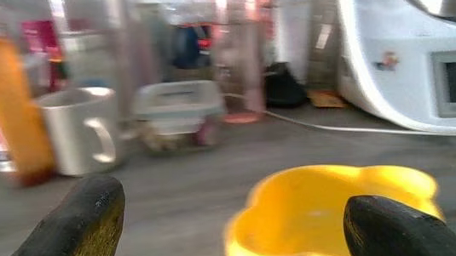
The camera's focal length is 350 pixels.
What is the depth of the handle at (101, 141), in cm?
38.0
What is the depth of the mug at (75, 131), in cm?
36.5
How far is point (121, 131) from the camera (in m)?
0.392
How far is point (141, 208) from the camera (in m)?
0.320
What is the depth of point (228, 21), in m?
0.456
